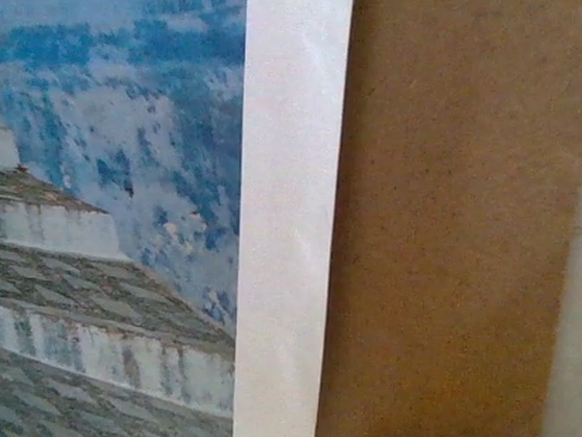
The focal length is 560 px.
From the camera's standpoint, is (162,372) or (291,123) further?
(162,372)

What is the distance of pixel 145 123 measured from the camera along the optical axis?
8.9 cm

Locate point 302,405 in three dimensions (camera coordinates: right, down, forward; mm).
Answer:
(2, 31, 89)

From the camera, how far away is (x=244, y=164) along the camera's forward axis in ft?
0.272

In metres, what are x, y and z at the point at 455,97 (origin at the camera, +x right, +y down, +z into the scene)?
(0.020, -0.015, 0.070)

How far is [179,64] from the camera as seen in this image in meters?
0.084

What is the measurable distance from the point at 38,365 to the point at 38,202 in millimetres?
39

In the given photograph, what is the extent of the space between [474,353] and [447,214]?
0.020 m

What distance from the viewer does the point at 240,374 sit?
0.093 metres

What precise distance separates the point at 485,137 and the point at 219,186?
39 mm

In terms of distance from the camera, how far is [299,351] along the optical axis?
0.284 feet

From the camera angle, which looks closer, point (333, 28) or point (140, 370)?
point (333, 28)

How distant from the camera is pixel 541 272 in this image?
72 millimetres

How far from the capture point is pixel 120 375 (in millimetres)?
106

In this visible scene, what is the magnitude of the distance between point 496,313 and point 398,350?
0.049 ft

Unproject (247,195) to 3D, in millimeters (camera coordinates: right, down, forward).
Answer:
(-7, -3, 84)

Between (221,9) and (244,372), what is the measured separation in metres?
0.057

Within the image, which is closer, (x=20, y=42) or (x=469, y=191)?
(x=469, y=191)

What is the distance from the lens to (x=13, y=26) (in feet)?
0.311

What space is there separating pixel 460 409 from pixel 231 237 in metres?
0.043

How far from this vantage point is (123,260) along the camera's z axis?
3.86 inches
